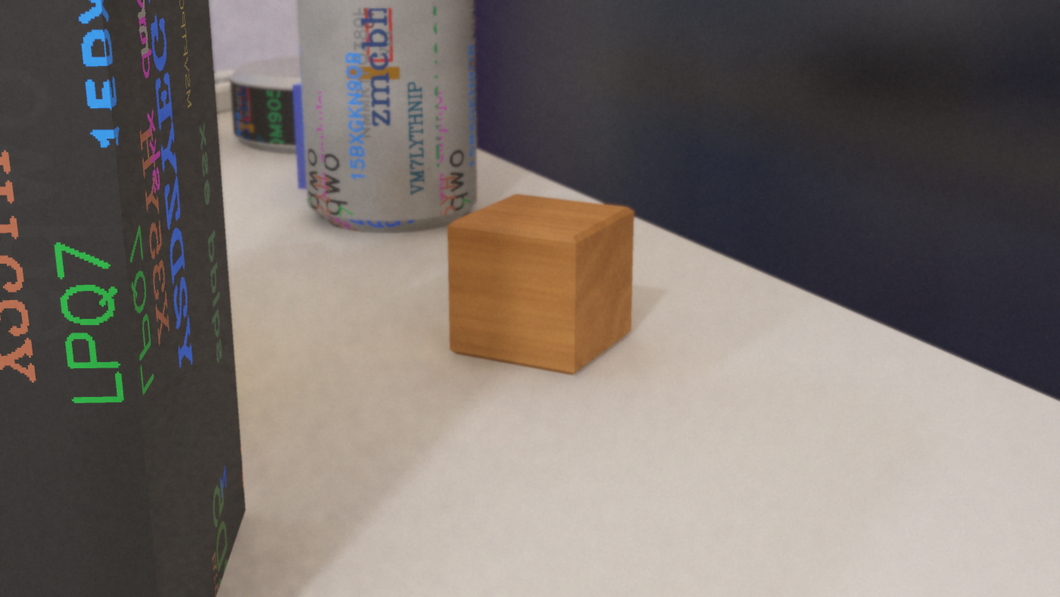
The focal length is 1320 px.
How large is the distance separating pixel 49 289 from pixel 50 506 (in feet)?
0.105

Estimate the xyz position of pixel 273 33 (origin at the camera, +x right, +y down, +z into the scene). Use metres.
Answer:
(-0.709, -0.733, 3.664)

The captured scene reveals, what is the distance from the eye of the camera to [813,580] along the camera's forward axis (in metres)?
0.240

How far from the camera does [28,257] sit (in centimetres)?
17.4

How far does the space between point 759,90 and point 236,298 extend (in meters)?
0.306

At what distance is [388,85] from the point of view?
451 millimetres

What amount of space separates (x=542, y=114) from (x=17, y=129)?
0.661m

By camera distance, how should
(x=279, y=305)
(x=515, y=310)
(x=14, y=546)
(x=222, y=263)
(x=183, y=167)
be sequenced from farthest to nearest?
(x=279, y=305), (x=515, y=310), (x=222, y=263), (x=183, y=167), (x=14, y=546)

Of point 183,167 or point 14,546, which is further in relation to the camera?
point 183,167

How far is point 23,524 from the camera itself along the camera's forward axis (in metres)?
0.185

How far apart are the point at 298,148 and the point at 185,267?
0.329 metres

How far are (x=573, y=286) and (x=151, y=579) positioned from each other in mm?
161

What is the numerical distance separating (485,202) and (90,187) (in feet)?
1.142

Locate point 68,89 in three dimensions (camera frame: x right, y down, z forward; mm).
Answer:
(-58, -26, 167)

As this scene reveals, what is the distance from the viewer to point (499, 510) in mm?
267

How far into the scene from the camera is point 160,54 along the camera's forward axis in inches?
7.72

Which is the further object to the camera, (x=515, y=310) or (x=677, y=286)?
(x=677, y=286)

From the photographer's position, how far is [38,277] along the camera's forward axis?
0.573 feet

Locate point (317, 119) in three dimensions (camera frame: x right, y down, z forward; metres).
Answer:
(-0.074, -0.063, 0.464)

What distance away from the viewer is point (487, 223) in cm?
33.9

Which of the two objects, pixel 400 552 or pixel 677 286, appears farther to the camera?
pixel 677 286

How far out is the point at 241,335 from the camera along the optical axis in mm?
368

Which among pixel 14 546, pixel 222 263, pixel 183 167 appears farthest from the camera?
pixel 222 263
